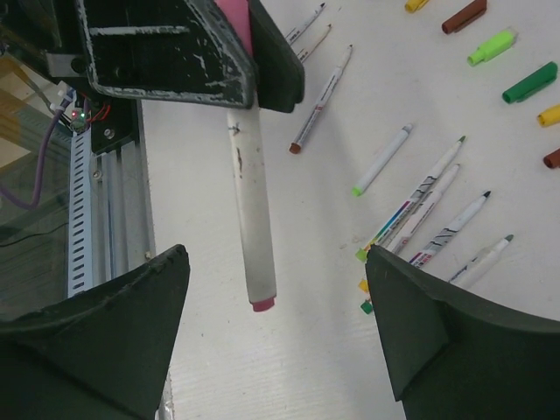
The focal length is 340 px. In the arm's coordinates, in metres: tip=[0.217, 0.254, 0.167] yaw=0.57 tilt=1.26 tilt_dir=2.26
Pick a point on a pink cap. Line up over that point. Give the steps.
Pink cap: pixel (259, 306)
Going straight down, the gripper lands at: (278, 252)
Gap right in the picture ≈ -0.010 m
Gap up in the picture ≈ -0.022 m
Picture right, in the arm's axes = (cos(yaw), sin(yaw)) = (cos(0.57), sin(0.57)) = (0.842, 0.540)
Picture up, in the arm's axes = (-sin(yaw), cos(yaw)) = (-0.540, 0.842)
Move = gap right · picture right + gap up · picture up = -0.010 · (0.842, 0.540) + (-0.022) · (-0.540, 0.842) = (0.003, -0.024) m
Goal = tip + move = (0.217, 0.254) + (0.003, -0.024) = (0.220, 0.230) m
Length of the move = √(0.003² + (-0.024)²) = 0.024 m
Lined up before the move (within 0.02 m)? 0.024 ≥ 0.02, so no
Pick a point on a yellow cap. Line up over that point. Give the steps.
Yellow cap: pixel (547, 115)
Going straight down, the gripper lands at: (278, 252)
Gap right in the picture ≈ 0.170 m
Gap up in the picture ≈ 0.128 m
Picture right, in the arm's axes = (cos(yaw), sin(yaw)) = (cos(0.57), sin(0.57)) = (0.842, 0.540)
Picture up, in the arm's axes = (-sin(yaw), cos(yaw)) = (-0.540, 0.842)
Move = gap right · picture right + gap up · picture up = 0.170 · (0.842, 0.540) + 0.128 · (-0.540, 0.842) = (0.074, 0.200) m
Goal = tip + move = (0.217, 0.254) + (0.074, 0.200) = (0.291, 0.454) m
Length of the move = √(0.074² + 0.200²) = 0.213 m
Lined up before the move (within 0.02 m)? 0.213 ≥ 0.02, so no
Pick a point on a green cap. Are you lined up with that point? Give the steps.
Green cap: pixel (534, 83)
Going straight down, the gripper lands at: (278, 252)
Gap right in the picture ≈ 0.169 m
Gap up in the picture ≈ 0.159 m
Picture right, in the arm's axes = (cos(yaw), sin(yaw)) = (cos(0.57), sin(0.57)) = (0.842, 0.540)
Picture up, in the arm's axes = (-sin(yaw), cos(yaw)) = (-0.540, 0.842)
Move = gap right · picture right + gap up · picture up = 0.169 · (0.842, 0.540) + 0.159 · (-0.540, 0.842) = (0.056, 0.225) m
Goal = tip + move = (0.217, 0.254) + (0.056, 0.225) = (0.273, 0.479) m
Length of the move = √(0.056² + 0.225²) = 0.232 m
Lined up (within 0.02 m)? 0.232 ≥ 0.02, so no
